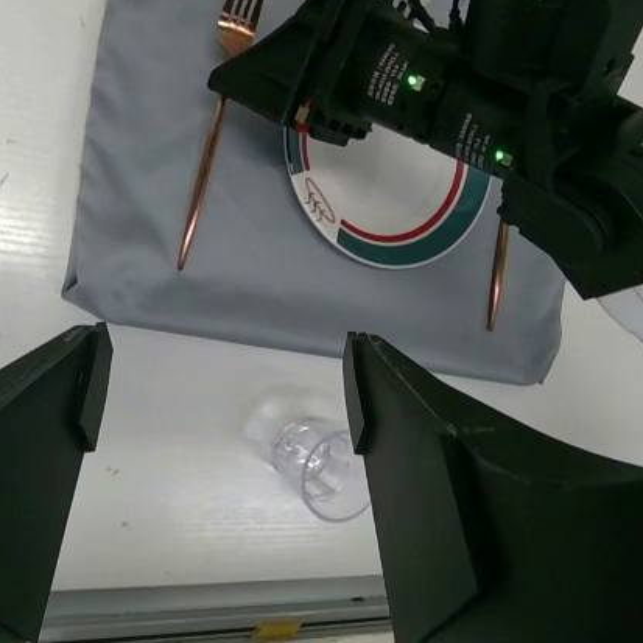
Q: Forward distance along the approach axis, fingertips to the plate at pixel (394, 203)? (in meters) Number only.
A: 0.288
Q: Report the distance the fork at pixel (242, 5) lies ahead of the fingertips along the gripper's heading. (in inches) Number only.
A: 13.2
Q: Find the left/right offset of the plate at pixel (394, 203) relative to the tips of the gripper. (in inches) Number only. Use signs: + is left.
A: -4.9
